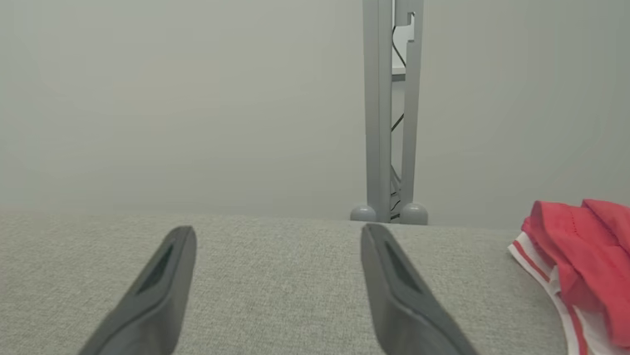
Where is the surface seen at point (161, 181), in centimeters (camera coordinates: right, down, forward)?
(-26.5, 0.7, 68.3)

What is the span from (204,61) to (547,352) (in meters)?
0.539

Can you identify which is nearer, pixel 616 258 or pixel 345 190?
pixel 616 258

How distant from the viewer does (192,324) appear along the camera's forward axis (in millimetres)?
208

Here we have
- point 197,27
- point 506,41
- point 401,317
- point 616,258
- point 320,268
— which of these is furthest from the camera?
point 197,27

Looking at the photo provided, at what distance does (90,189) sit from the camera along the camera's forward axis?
28.50 inches

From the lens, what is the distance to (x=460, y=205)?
0.611 m

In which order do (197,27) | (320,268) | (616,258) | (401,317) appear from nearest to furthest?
(401,317)
(616,258)
(320,268)
(197,27)

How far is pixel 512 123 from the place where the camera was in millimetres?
552

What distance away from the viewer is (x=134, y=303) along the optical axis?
0.243 ft

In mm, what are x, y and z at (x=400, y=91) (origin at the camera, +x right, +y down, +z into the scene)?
(111, -114, 564)

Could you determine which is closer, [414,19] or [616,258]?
[616,258]

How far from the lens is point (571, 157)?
1.815 ft

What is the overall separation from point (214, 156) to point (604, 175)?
537 millimetres

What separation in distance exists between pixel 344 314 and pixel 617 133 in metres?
0.488

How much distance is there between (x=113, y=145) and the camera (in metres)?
0.675

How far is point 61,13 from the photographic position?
0.601 m

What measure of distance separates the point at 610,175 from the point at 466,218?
0.586 ft

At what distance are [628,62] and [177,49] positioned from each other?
56.5 cm

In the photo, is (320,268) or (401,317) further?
(320,268)

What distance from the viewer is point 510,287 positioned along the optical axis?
23.9 centimetres

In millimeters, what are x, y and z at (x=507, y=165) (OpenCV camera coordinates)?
(254, -15, 574)

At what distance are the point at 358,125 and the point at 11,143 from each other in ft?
2.129
